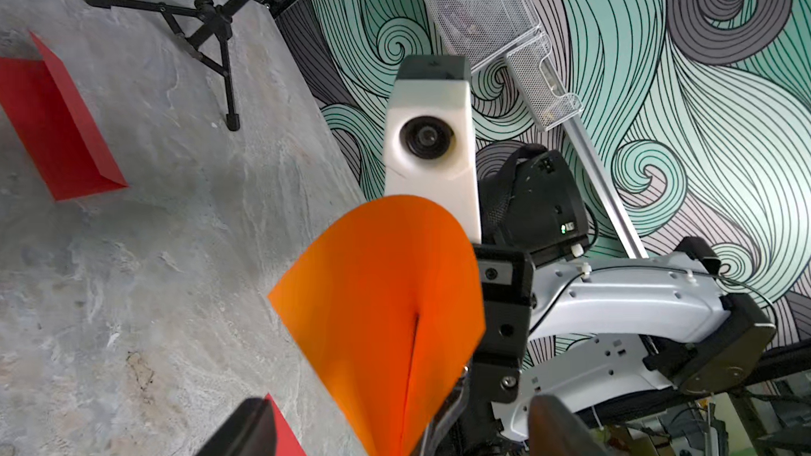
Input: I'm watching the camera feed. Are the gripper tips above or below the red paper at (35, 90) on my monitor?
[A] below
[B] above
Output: A
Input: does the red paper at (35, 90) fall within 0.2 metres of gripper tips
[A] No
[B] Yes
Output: A
